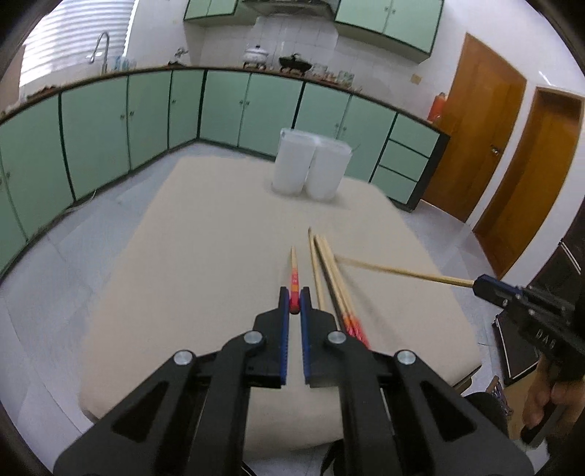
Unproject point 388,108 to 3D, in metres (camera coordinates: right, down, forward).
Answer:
(0.706, -0.981, 1.359)

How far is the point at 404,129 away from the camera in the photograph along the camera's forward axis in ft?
4.643

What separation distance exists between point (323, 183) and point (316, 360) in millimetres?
433

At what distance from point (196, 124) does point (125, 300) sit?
2145 millimetres

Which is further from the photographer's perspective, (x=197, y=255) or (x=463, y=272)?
(x=463, y=272)

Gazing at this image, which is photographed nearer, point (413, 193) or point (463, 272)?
point (463, 272)

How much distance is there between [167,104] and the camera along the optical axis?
133.1cm

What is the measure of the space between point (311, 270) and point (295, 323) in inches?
3.81

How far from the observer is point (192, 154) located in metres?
1.745

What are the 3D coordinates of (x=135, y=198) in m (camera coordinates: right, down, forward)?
(-0.977, -0.257, 1.124)

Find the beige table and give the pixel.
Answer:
(205, 264)

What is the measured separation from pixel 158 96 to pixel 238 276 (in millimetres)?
1712

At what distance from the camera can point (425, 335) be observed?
0.271 m

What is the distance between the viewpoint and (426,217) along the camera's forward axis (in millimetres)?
1867

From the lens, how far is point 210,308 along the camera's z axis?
0.787 ft

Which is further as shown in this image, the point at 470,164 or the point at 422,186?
the point at 470,164

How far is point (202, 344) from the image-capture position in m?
0.204

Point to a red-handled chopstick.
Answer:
[294, 268]

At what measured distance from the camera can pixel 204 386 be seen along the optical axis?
6.0 cm
